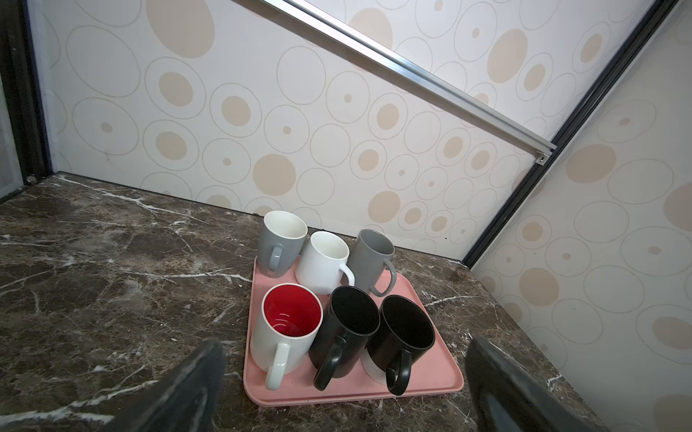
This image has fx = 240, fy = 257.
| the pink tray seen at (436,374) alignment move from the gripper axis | 17.0 centimetres right, 34.2 centimetres down |
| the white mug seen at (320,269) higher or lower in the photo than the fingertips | higher |
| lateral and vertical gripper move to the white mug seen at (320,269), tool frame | 3.6 centimetres left, 19.2 centimetres down |
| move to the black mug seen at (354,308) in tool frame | 2.2 centimetres right, 21.2 centimetres down, 22.5 centimetres forward |
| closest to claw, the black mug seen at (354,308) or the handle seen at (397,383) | the handle |
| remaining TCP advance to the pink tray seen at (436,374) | 20.4 centimetres |
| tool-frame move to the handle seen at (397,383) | 7.2 centimetres right, 22.7 centimetres down, 12.3 centimetres forward |
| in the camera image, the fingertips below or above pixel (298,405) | above |
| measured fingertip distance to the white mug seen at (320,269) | 35.3 centimetres |
